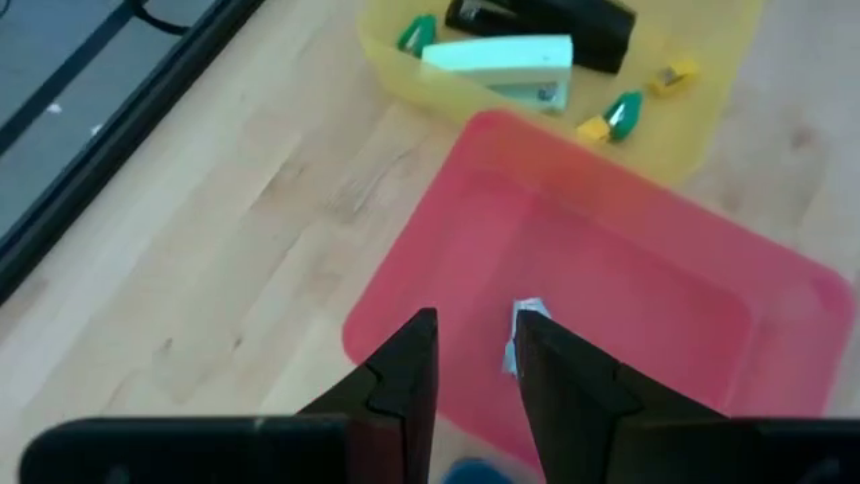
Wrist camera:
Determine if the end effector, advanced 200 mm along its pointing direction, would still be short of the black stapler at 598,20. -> Yes.
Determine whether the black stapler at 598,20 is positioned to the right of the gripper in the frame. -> Yes.
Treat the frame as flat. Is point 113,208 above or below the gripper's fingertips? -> Point 113,208 appears above the gripper's fingertips in the frame.
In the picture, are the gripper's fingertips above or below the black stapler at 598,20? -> The gripper's fingertips appear below the black stapler at 598,20 in the picture.
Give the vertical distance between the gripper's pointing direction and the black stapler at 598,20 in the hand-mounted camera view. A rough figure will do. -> Jog 105 mm up.
